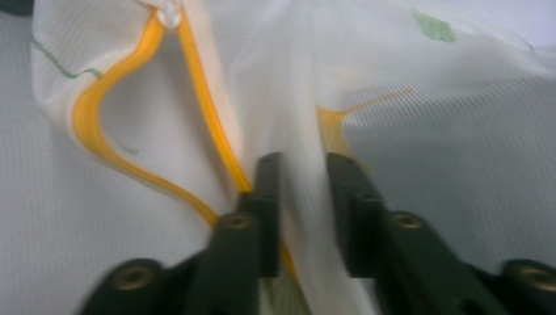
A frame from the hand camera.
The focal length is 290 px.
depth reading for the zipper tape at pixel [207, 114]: 0.125 m
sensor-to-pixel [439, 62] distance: 0.184 m
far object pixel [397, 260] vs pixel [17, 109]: Pixel [17, 109]
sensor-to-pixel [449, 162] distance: 0.159 m
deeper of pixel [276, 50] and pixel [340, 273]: Pixel [276, 50]
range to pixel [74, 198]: 0.107 m
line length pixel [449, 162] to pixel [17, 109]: 0.206 m
